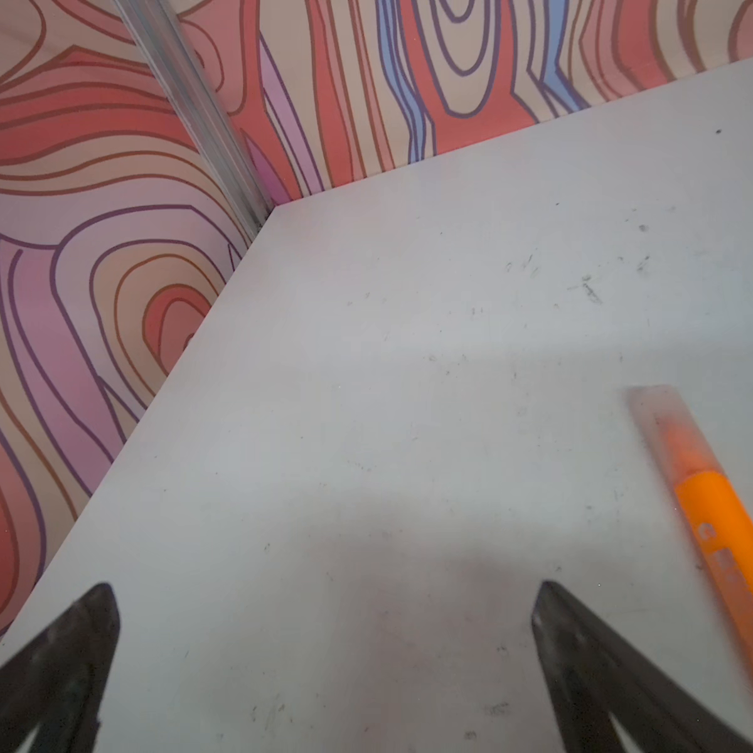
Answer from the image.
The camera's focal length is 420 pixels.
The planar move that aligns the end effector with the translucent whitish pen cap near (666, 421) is 5.0 in right and 0.1 in up.
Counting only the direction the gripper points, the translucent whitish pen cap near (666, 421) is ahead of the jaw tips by 2.7 in.
